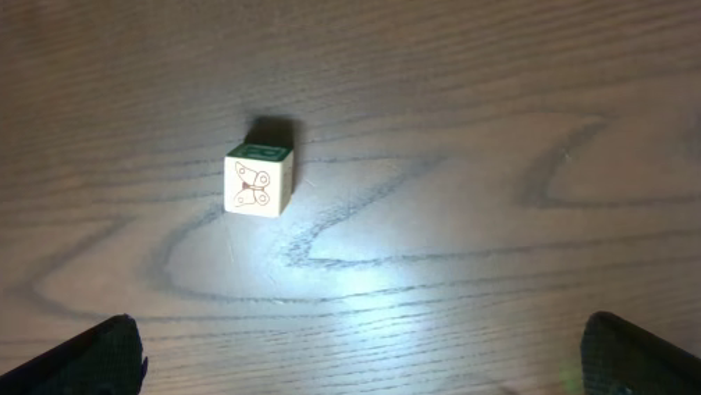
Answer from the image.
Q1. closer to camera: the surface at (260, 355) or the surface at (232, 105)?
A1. The surface at (232, 105).

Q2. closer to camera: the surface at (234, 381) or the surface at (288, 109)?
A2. The surface at (288, 109).

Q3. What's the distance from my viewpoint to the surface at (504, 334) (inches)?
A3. 11.2 in.

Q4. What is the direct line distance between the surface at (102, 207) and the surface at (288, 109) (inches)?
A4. 5.3 in.

